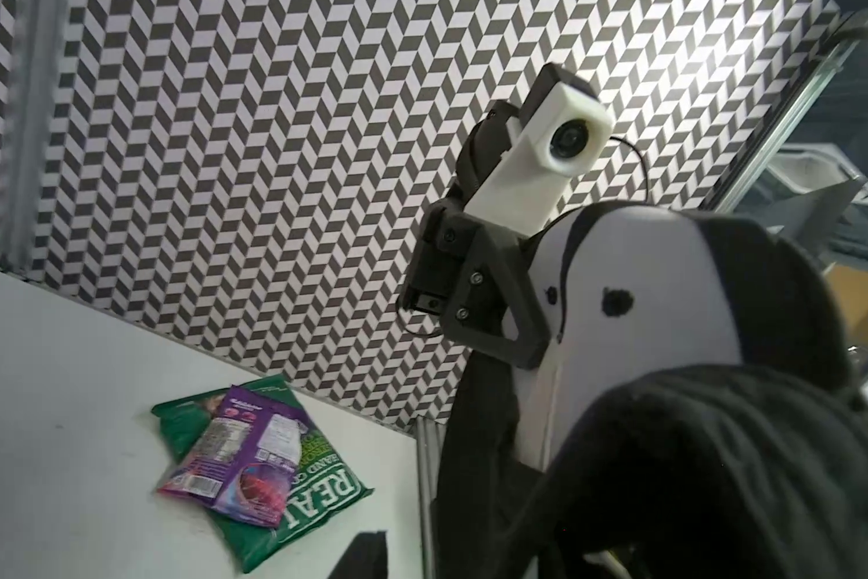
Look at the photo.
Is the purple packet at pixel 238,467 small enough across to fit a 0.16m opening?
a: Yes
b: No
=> a
